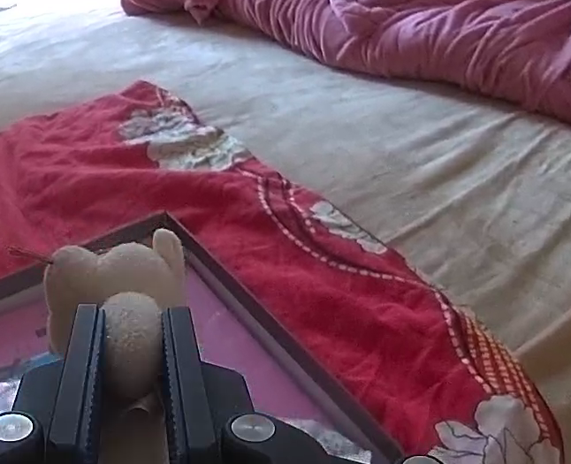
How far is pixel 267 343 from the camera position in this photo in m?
0.369

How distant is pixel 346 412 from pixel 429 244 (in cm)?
18.6

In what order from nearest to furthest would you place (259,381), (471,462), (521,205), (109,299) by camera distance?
1. (109,299)
2. (471,462)
3. (259,381)
4. (521,205)

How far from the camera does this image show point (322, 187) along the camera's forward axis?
526 millimetres

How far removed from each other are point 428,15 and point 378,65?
0.100m

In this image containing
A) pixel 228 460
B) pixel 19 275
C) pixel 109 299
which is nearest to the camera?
pixel 228 460

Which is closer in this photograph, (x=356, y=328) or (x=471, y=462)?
(x=471, y=462)

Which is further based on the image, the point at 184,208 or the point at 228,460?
the point at 184,208

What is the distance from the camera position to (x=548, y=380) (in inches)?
12.77

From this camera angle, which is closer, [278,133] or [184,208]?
[184,208]

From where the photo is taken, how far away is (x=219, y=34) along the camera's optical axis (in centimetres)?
97.7

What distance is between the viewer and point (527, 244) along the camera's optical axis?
1.419ft

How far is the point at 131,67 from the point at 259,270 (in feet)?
1.998

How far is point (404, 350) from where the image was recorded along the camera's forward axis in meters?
0.354

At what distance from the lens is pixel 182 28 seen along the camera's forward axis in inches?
41.34

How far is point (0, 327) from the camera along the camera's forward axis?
1.280ft

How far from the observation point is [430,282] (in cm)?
40.8

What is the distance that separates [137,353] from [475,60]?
0.618m

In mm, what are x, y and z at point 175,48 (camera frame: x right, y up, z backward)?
(-195, 338, -952)

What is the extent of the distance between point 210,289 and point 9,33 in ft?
4.162

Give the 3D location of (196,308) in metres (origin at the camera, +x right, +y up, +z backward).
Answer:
(-0.066, -0.058, -0.409)

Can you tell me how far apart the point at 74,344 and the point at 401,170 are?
1.544ft

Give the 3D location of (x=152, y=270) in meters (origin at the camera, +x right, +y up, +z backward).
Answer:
(-0.036, -0.011, -0.146)
